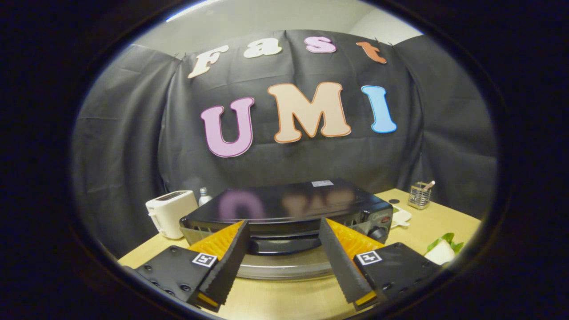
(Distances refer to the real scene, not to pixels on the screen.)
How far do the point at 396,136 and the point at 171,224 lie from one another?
1.117 meters

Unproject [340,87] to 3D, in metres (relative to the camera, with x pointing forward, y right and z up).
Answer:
(0.602, 0.268, 0.454)

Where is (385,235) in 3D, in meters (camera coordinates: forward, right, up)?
(0.160, 0.149, -0.121)

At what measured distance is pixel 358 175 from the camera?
66.8 cm

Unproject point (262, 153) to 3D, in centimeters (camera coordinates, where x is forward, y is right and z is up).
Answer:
(64.8, -11.6, 6.6)

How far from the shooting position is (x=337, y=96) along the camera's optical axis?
60.8 centimetres

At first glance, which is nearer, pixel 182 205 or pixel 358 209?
pixel 358 209

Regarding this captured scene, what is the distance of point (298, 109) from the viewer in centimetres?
61.2

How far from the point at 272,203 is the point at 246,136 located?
0.482 metres

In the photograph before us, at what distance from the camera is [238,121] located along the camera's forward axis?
62.9 cm

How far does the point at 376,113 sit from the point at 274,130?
54.3 centimetres

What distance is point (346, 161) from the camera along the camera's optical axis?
0.656 metres

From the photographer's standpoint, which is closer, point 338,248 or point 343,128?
point 338,248

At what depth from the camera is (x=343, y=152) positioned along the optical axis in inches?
25.60

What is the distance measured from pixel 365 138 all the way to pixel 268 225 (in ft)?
2.197

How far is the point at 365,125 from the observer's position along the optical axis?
632mm

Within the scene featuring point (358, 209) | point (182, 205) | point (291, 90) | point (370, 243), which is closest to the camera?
point (370, 243)

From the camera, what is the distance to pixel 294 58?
585mm

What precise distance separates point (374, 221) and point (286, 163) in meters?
0.516

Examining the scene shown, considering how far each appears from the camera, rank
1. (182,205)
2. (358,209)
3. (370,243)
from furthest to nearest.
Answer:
(182,205) > (358,209) > (370,243)

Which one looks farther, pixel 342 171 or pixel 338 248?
pixel 342 171

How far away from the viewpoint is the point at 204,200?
0.402 m

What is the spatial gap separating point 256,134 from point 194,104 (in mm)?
452
